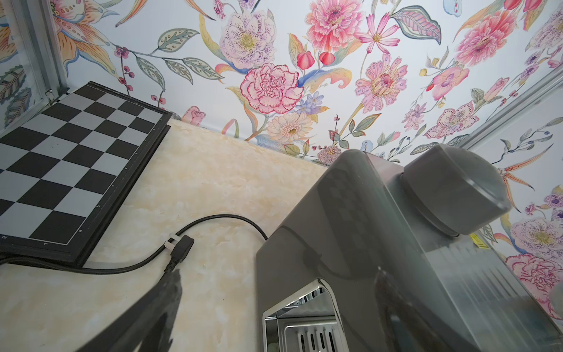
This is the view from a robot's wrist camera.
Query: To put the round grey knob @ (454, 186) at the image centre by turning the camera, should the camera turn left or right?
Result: right
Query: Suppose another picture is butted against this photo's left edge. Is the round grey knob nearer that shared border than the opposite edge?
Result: no
